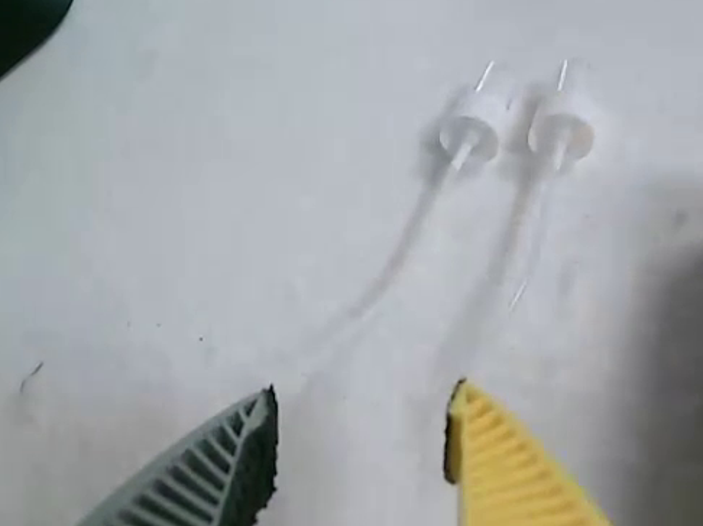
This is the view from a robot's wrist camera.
<question>What distance separates the surface at (38, 25) from the camera? I need it in mm. No need to be exact. Return JSON.</question>
<answer>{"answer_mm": 354}</answer>
<question>Report the depth difference of the surface at (73, 149) with respect to the surface at (141, 318). I need it in mm. No need to be exact. Return JSON.</question>
<answer>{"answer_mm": 64}</answer>
<question>Identify the one closer to the camera: the surface at (279, 114) or the surface at (608, 428). Return JSON.</question>
<answer>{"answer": "surface at (608, 428)"}</answer>
